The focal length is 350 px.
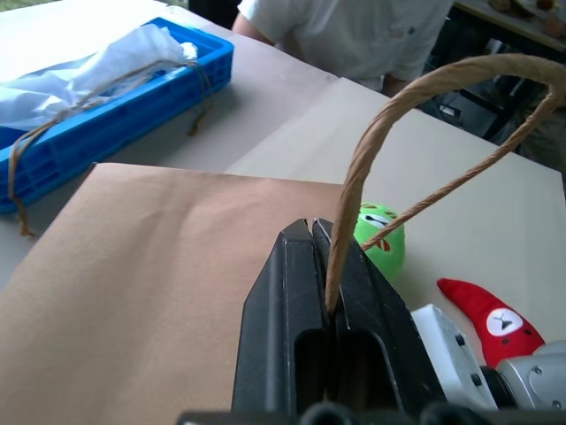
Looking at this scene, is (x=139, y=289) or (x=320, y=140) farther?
(x=320, y=140)

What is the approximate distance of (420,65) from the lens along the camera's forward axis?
89.6 centimetres

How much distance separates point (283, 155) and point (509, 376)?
0.316 metres

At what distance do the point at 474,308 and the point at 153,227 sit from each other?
284mm

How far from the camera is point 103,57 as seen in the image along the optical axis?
1.146 ft

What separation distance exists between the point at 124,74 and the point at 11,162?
155mm

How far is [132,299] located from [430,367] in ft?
0.386

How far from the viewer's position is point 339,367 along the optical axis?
0.062 m

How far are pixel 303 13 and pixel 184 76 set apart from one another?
44.0 cm

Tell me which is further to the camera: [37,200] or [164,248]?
[37,200]

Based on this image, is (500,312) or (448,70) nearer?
(448,70)

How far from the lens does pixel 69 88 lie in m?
0.322

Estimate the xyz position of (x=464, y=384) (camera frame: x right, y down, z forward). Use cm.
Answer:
(7.9, 7.4, 14.9)

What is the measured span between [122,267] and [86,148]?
240 mm

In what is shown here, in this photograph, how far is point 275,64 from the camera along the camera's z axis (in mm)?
613

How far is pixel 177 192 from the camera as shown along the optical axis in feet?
0.555

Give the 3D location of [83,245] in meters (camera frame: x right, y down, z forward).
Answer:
(-0.085, 0.013, 0.149)

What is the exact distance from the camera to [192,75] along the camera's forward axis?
425mm

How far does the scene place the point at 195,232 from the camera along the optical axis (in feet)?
0.510

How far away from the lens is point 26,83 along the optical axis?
0.311 meters

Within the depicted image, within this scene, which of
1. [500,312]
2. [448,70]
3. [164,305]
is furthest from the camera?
[500,312]

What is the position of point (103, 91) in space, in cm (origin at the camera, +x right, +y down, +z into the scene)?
(-17.9, -12.4, 34.6)

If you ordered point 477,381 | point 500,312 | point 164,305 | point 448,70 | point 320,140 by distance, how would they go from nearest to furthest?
point 448,70 → point 164,305 → point 477,381 → point 500,312 → point 320,140
